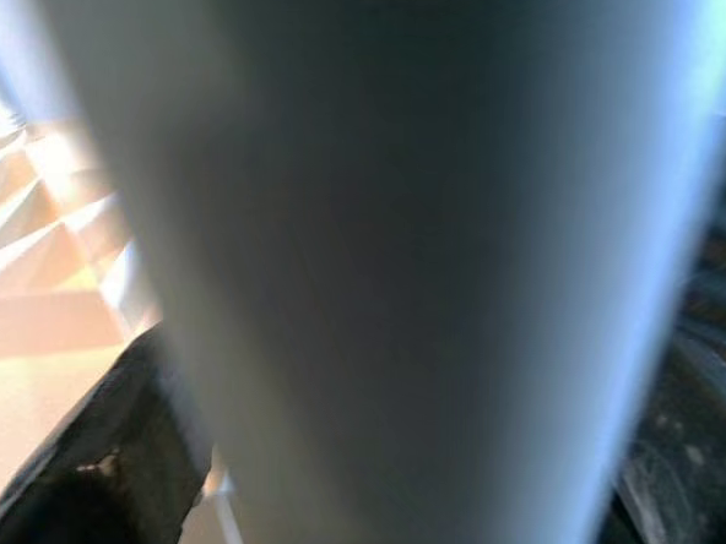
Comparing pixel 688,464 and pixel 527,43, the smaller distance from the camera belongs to pixel 527,43.
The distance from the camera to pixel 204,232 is 5.6 cm.
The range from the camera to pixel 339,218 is 4.6 cm.
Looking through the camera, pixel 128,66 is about 4.2 cm away.
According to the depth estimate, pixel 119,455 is 5.8 cm from the camera.
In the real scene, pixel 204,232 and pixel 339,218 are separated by 1.9 cm, point to point.
